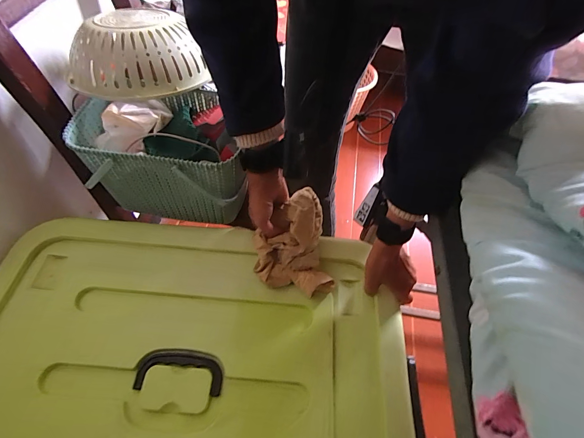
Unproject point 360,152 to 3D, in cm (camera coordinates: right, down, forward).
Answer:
(25.7, -25.0, 118.7)

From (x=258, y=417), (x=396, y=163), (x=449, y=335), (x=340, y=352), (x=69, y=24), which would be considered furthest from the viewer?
(x=69, y=24)

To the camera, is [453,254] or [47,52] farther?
[47,52]

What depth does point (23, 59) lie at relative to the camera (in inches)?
16.88

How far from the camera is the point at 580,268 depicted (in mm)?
223

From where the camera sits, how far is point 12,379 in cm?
42.3

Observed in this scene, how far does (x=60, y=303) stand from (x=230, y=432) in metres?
0.33

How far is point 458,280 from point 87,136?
0.56m

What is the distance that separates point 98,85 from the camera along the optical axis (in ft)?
1.63

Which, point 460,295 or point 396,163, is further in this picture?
point 396,163

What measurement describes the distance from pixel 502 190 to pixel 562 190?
0.05 metres

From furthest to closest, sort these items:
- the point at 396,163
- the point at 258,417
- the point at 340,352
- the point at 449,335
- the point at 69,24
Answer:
the point at 69,24
the point at 340,352
the point at 258,417
the point at 396,163
the point at 449,335

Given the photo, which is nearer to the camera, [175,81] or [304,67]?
[304,67]

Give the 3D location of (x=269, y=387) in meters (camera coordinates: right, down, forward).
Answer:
(-0.032, 0.242, 0.451)

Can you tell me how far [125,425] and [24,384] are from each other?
0.15 m

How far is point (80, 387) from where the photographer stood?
43.3 cm

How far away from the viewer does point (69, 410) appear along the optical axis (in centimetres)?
41.5

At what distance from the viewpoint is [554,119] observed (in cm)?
27.1

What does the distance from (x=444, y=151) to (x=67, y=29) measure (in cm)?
65.6

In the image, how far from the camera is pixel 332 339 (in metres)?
0.48

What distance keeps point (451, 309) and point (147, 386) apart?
40.4cm

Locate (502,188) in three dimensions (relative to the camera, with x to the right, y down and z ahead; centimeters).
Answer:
(20.0, -2.9, 29.9)

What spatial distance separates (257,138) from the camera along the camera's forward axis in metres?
0.43
